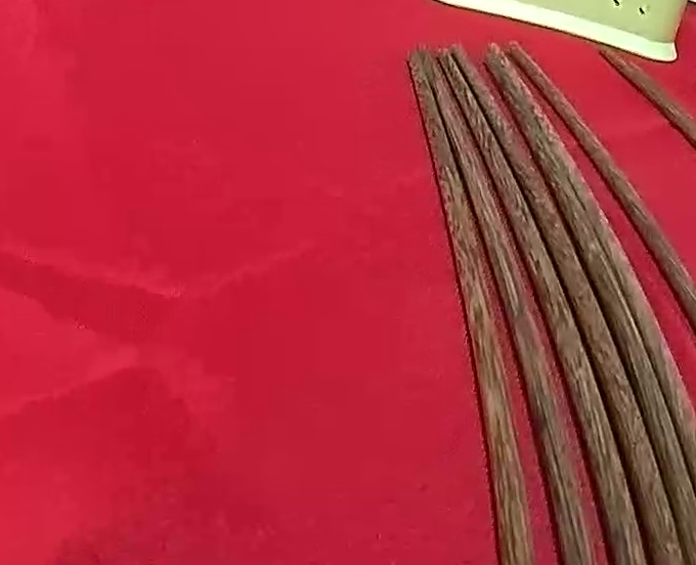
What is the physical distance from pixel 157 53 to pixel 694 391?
0.764ft

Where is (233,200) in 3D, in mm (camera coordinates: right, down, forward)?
(-33, -25, 183)

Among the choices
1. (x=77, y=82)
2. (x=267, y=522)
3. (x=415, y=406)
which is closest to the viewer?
(x=267, y=522)

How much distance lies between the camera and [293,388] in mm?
140

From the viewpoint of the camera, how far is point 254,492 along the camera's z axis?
12.2 centimetres

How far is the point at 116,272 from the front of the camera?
16.1cm

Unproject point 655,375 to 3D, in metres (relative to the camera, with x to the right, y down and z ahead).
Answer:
(0.080, 0.020, 0.148)

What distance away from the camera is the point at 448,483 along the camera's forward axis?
0.417 ft

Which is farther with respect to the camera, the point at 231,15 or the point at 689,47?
the point at 689,47

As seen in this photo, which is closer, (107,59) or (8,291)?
(8,291)

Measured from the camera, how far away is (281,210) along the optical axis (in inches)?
7.14

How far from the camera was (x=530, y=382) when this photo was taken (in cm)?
14.4

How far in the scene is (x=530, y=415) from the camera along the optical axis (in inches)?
5.51

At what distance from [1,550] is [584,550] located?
0.123m

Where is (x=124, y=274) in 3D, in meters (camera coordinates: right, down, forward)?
(-0.059, -0.003, 0.161)

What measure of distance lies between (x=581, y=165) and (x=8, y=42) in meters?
0.262

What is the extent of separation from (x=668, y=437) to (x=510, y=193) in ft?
0.287

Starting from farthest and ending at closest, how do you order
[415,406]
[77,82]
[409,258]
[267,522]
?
[77,82] > [409,258] > [415,406] > [267,522]

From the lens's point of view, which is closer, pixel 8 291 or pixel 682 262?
pixel 8 291

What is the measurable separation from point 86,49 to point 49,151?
81 mm

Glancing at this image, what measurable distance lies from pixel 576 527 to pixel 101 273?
13.3cm

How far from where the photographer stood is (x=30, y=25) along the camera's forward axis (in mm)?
277

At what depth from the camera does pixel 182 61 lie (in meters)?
0.243
